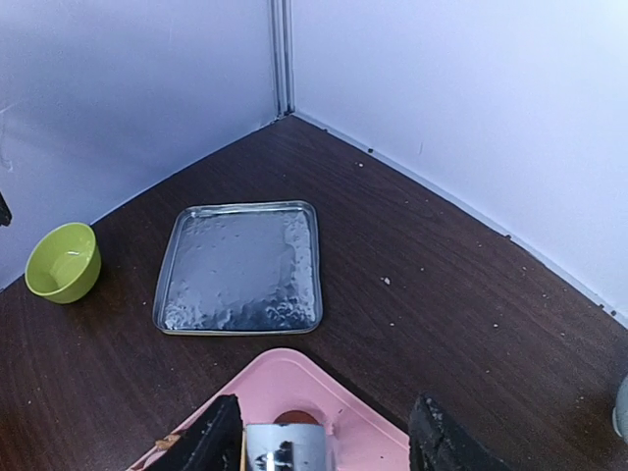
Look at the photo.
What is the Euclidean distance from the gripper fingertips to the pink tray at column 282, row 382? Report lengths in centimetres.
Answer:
22.1 cm.
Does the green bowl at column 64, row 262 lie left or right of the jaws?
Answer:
Left.
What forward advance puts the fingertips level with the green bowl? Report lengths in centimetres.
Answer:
24.8 cm.
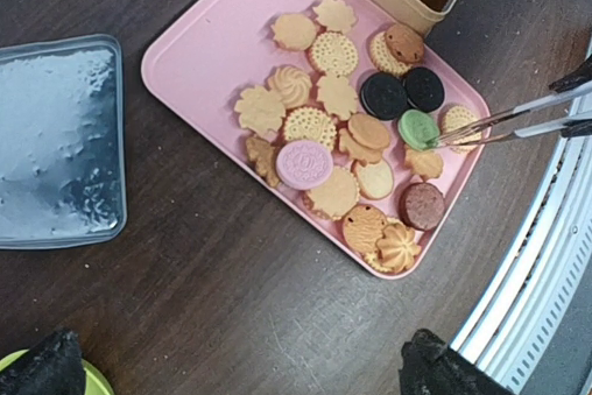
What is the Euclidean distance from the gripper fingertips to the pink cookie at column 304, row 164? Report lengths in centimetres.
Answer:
22.4 cm.
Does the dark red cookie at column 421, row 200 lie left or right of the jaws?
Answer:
Right.
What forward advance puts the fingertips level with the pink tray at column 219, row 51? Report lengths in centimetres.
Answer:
29.5 cm.
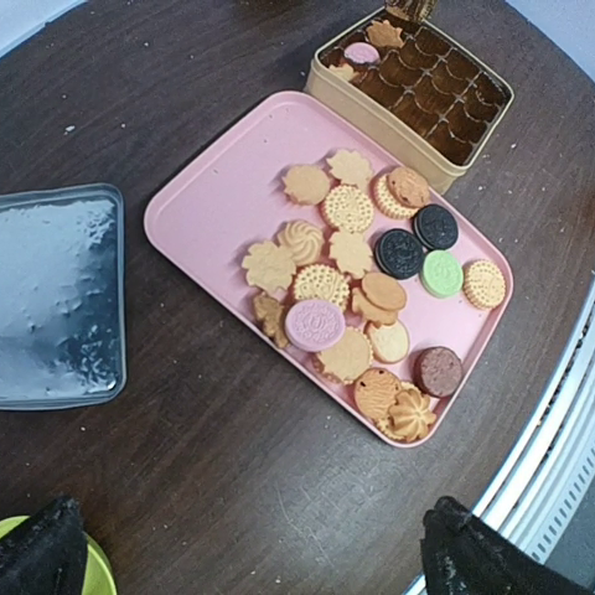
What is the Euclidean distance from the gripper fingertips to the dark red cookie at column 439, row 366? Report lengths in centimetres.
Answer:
27.8 cm.
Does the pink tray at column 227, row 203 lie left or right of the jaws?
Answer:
Left.
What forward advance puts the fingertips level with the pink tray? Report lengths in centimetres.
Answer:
29.7 cm.
